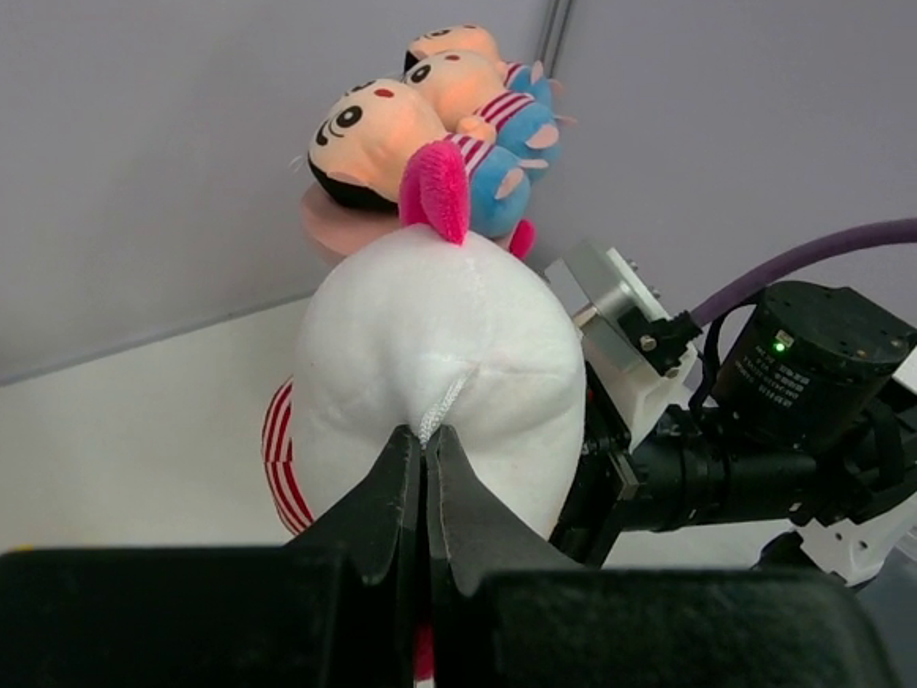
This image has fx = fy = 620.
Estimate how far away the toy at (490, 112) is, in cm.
57.5
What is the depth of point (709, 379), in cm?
28.6
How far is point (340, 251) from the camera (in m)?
0.468
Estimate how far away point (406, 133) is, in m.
0.459
